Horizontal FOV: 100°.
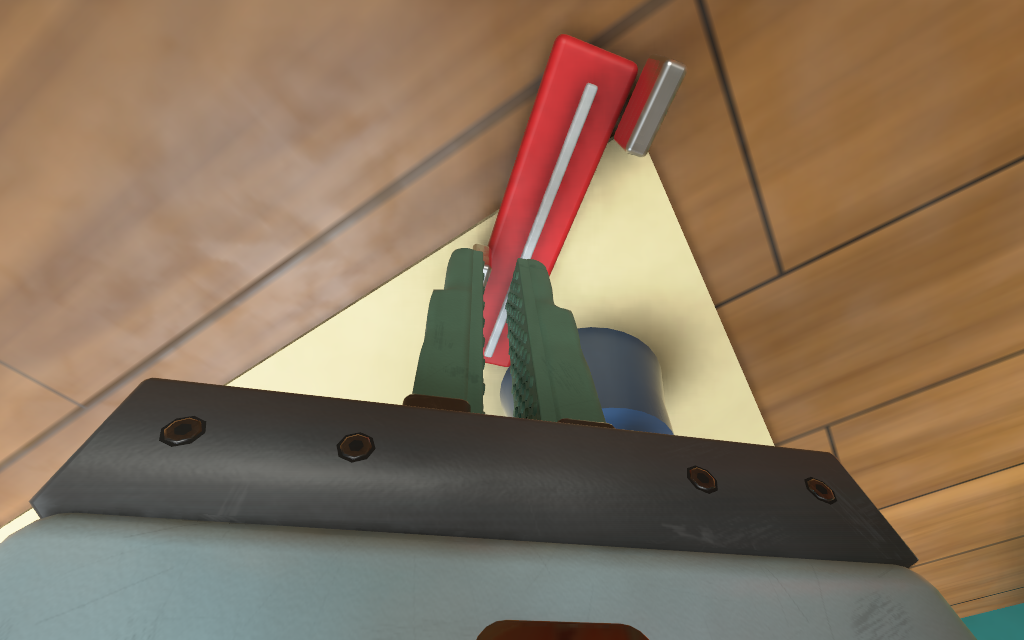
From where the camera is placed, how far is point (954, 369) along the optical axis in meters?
0.25

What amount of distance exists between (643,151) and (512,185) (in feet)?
0.16

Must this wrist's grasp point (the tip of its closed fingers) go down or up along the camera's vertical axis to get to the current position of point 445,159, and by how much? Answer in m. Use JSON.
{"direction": "up", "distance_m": 0.047}

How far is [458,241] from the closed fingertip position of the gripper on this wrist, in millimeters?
39

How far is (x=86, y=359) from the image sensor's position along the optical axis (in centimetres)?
21.0

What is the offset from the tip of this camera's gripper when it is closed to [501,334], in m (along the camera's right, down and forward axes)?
(0.001, 0.021, 0.053)

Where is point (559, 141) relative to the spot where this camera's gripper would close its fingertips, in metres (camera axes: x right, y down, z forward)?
(0.023, -0.050, 0.004)

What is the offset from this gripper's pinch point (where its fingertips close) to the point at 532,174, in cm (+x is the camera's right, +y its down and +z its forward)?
(1.4, -4.0, 1.1)

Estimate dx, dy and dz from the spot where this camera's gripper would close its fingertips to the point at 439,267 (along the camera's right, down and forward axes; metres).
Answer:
(-0.025, -0.008, 0.037)

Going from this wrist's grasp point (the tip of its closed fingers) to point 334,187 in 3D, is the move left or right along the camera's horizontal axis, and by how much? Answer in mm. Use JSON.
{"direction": "left", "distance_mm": 63}

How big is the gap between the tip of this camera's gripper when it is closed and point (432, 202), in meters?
0.05

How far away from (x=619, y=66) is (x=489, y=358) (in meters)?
0.13

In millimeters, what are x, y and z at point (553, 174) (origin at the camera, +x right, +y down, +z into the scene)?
(15, -53, 157)

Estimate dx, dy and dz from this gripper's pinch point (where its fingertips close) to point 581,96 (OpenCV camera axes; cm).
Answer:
(2.9, -6.0, -0.8)

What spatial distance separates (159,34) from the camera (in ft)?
0.45

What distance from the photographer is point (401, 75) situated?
148mm

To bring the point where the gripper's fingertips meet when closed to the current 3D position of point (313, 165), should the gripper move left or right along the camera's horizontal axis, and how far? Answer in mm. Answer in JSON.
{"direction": "left", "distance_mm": 69}

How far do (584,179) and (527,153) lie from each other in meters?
0.02

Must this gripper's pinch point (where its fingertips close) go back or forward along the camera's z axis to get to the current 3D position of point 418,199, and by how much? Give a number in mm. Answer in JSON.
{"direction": "forward", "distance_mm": 22}

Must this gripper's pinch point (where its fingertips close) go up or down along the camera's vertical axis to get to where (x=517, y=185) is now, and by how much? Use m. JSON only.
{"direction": "up", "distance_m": 0.037}
